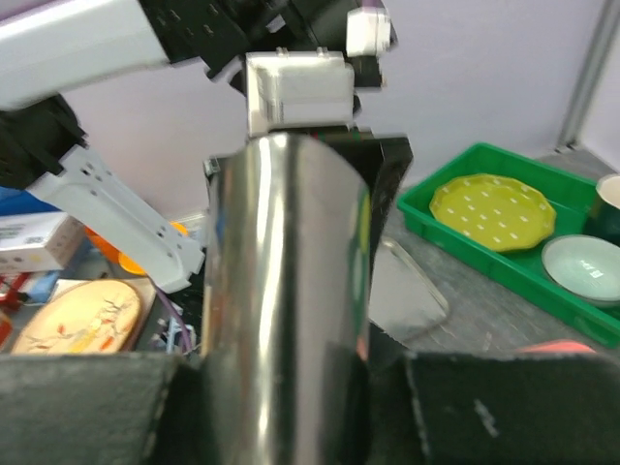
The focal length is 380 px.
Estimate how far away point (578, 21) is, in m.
0.664
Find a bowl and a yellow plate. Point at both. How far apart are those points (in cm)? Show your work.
Bowl: pixel (582, 263), depth ~ 53.0 cm
Yellow plate: pixel (500, 212), depth ~ 66.1 cm
Gap across the image ~ 9.5 cm
Depth gap = 66.1 - 53.0 = 13.1 cm
Total distance = sqrt(gap across the image**2 + depth gap**2) = sqrt(9.5**2 + 13.1**2) = 16.2 cm
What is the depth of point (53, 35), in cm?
27.7
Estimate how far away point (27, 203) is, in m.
0.752
